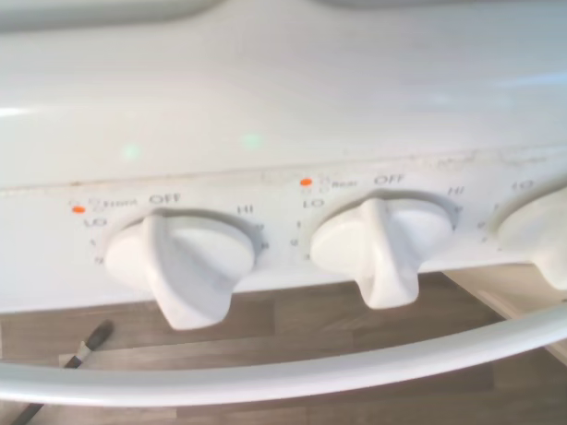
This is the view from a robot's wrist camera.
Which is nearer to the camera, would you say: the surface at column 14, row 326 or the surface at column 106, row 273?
The surface at column 106, row 273

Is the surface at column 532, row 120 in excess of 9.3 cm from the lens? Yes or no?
Yes

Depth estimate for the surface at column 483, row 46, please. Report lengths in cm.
14.4 cm

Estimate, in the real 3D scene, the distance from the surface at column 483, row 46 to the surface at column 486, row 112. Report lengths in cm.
1.8 cm

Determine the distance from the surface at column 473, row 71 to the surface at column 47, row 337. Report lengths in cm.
107.3 cm

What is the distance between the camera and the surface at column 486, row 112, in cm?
15.2 cm

